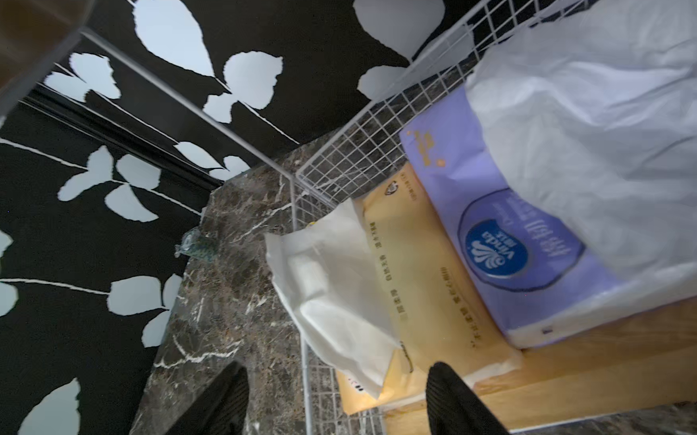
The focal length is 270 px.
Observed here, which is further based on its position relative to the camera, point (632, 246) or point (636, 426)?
point (636, 426)

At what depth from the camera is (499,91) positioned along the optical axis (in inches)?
5.36

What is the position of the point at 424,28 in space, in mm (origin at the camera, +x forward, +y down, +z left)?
(286, -184, -78)

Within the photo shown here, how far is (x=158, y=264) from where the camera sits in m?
0.539

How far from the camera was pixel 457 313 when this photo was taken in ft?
0.436

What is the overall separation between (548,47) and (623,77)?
33 mm

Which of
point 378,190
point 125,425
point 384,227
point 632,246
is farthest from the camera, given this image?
point 125,425

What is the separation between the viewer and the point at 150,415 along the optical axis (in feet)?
1.360

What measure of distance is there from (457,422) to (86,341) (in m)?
0.632

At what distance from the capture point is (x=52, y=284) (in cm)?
41.6

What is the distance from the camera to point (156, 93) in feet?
1.347

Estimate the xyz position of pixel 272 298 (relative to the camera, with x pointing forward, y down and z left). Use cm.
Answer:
(32.9, 9.6, 9.6)

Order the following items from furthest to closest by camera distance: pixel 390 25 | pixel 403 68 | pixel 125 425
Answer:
pixel 125 425
pixel 403 68
pixel 390 25

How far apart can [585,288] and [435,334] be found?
0.062 metres

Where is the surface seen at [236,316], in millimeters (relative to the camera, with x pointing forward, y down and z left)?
(366, 131, 159)

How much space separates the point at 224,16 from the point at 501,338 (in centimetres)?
37.6

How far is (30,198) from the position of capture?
0.410 m

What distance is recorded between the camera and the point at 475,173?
0.139 metres

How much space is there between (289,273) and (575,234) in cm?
14.9

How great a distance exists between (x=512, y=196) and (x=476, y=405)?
0.280ft

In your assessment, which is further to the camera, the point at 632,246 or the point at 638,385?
the point at 638,385

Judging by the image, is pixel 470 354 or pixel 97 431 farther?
pixel 97 431

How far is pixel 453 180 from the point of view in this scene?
5.80 inches
